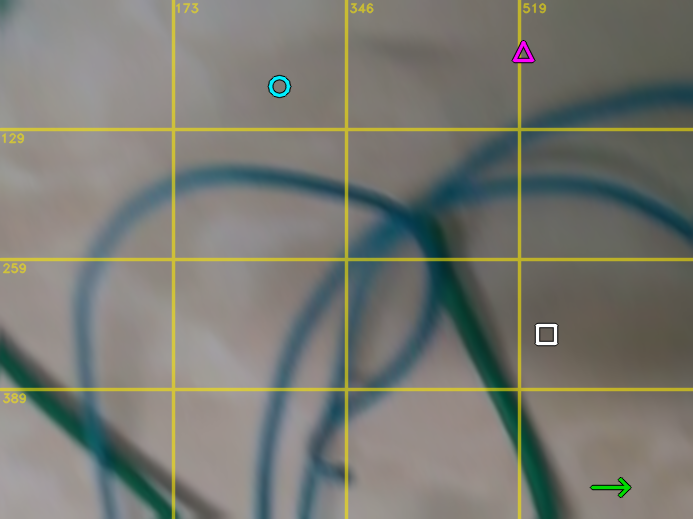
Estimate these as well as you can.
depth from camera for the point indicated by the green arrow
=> 5.3 inches.
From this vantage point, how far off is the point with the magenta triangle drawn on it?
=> 5.4 inches.
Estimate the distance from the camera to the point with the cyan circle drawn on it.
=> 5.9 inches.
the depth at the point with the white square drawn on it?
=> 5.4 inches.
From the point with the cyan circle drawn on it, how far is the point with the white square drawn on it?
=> 2.1 inches.
